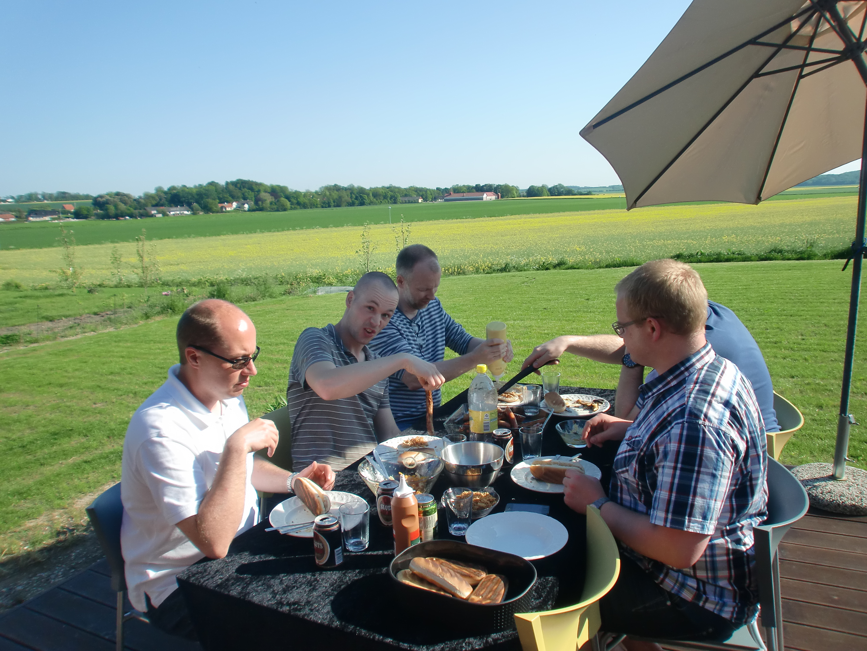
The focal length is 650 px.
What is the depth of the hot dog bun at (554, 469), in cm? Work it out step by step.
Endpoints: (530, 468), (584, 474)
Real span ≈ 16.2 cm
Apparent span = √((584 − 530)² + (474 − 468)²) = 54 px
Distance from the camera = focal length × real span ÷ apparent span = 650 × 16.2 ÷ 54 = 195.0 cm
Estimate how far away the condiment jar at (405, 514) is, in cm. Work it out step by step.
Endpoints: (401, 473), (407, 547)
Real span ≈ 17.9 cm
Apparent span = √((407 − 401)² + (547 − 473)²) = 74 px
Distance from the camera = focal length × real span ÷ apparent span = 650 × 17.9 ÷ 74 = 157.2 cm
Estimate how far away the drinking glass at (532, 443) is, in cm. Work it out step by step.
Endpoints: (530, 426), (530, 459)
Real span ≈ 10.4 cm
Apparent span = 459 − 426 = 33 px
Distance from the camera = focal length × real span ÷ apparent span = 650 × 10.4 ÷ 33 = 204.8 cm
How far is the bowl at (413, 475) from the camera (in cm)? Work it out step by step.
Endpoints: (357, 469), (443, 467)
Real span ≈ 24.5 cm
Apparent span = √((443 − 357)² + (469 − 467)²) = 86 px
Distance from the camera = focal length × real span ÷ apparent span = 650 × 24.5 ÷ 86 = 185.2 cm
